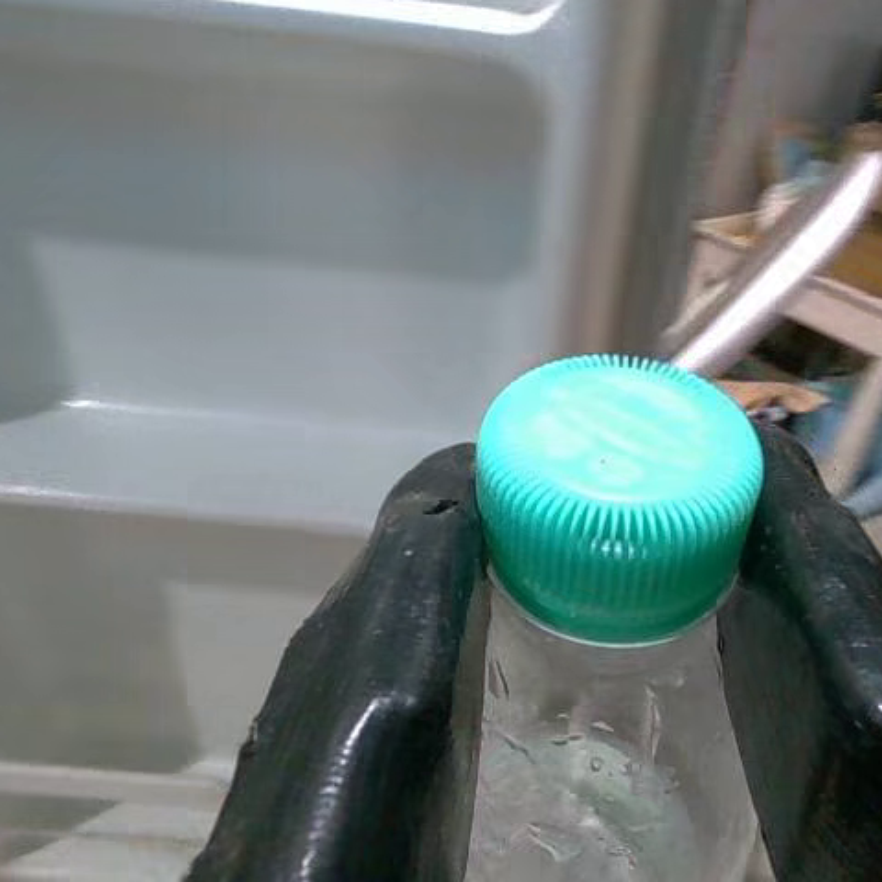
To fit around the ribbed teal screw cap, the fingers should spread 2.9 centimeters.
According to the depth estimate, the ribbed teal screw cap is 7.5 centimeters from the camera.
